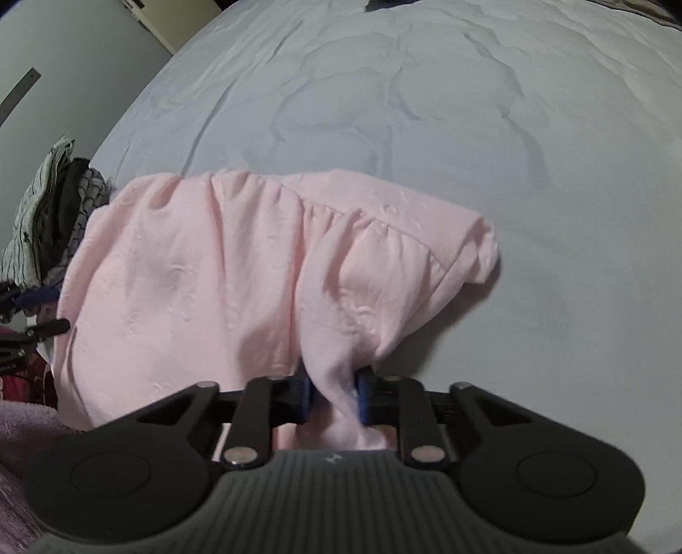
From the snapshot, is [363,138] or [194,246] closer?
[194,246]

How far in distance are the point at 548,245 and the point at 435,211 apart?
0.08 m

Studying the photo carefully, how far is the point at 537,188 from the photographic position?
0.583 feet

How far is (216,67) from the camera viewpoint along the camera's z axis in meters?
0.51

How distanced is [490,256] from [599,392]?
10.0 centimetres

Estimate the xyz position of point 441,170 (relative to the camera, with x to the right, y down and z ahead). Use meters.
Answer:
(0.074, -0.084, 0.212)

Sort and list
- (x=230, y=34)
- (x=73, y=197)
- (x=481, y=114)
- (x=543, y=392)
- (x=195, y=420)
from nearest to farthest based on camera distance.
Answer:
1. (x=195, y=420)
2. (x=543, y=392)
3. (x=481, y=114)
4. (x=73, y=197)
5. (x=230, y=34)

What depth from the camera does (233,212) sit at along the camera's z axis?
0.484ft

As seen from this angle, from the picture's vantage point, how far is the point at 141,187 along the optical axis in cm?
19.1

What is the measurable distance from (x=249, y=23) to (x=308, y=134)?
0.69 m

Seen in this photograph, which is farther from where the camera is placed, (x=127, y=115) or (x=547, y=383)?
(x=127, y=115)

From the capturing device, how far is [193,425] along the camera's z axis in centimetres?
6.2

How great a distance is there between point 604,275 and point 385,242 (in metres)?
0.14

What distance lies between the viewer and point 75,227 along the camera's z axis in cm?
29.0

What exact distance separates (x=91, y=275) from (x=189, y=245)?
12.7 cm

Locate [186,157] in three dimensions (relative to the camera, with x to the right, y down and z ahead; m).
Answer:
(-0.206, -0.172, 0.371)

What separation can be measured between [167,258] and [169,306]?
0.03m

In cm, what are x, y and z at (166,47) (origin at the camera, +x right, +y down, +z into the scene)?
(-113.9, -158.1, 142.8)

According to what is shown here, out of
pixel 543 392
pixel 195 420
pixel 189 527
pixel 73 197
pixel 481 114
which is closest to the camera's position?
pixel 189 527

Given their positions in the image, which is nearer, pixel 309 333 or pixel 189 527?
pixel 189 527

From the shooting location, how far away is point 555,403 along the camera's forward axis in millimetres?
131

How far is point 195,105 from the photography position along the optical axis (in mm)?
453

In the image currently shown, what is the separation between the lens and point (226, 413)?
81mm
